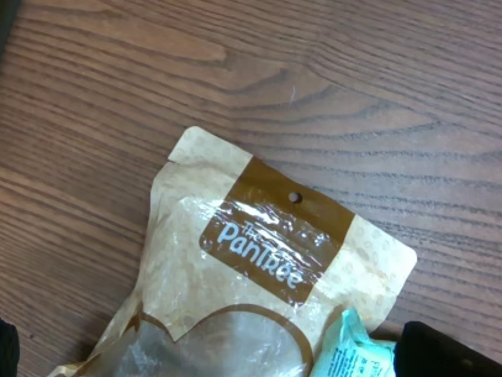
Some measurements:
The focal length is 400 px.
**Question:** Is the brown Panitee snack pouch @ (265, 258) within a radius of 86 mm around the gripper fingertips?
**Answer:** No

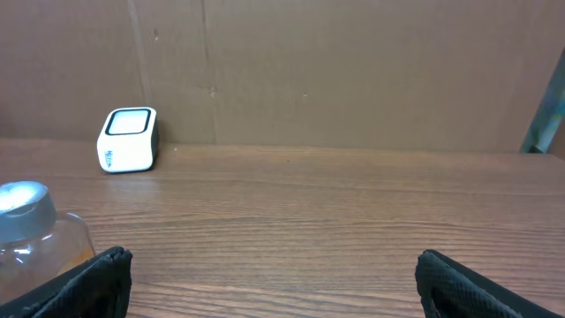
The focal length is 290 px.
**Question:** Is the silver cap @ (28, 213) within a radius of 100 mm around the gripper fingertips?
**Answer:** No

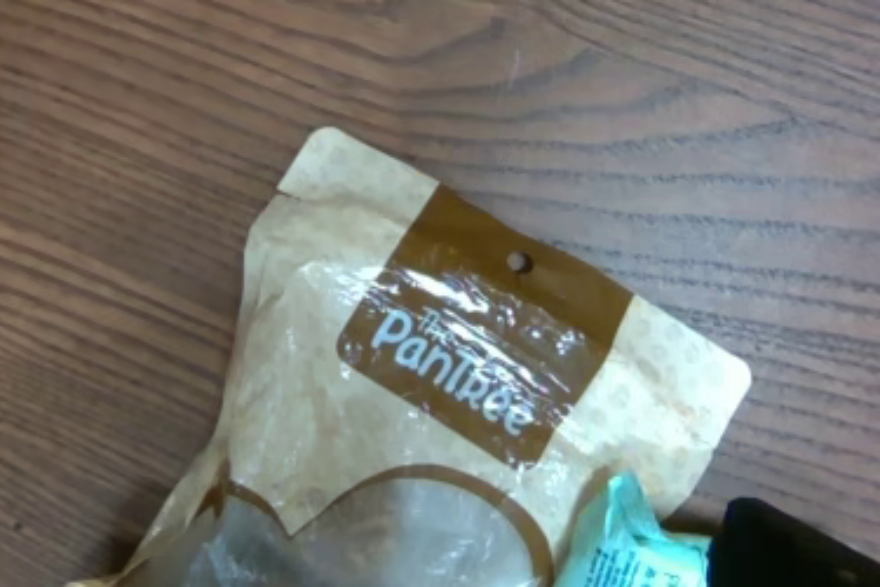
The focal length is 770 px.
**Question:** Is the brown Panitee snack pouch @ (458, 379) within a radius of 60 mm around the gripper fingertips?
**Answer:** No

